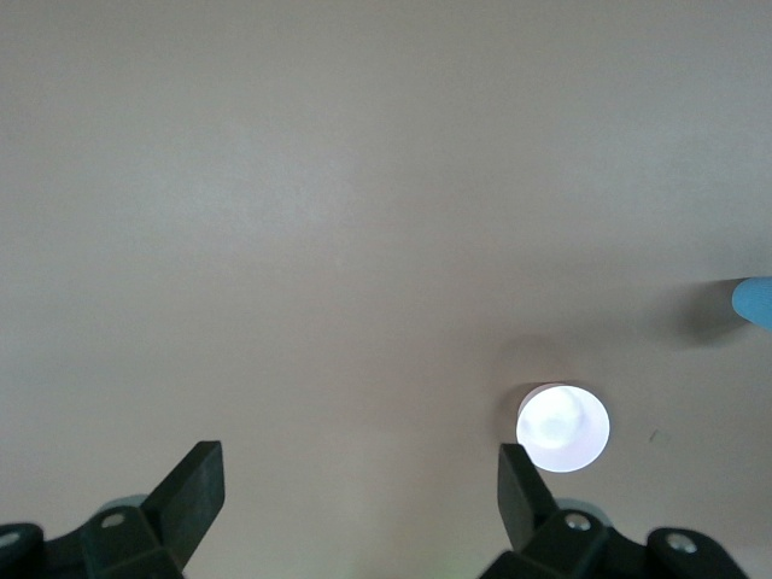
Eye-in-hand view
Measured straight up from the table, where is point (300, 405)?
approx. 0 cm
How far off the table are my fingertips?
approx. 46 cm
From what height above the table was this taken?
approx. 62 cm
